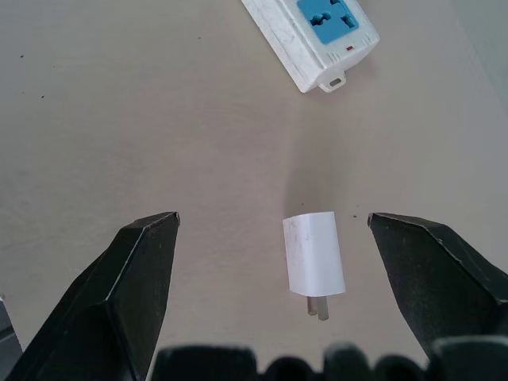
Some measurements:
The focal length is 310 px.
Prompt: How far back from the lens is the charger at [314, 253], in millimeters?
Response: 189mm

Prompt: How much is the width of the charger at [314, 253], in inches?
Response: 1.3in

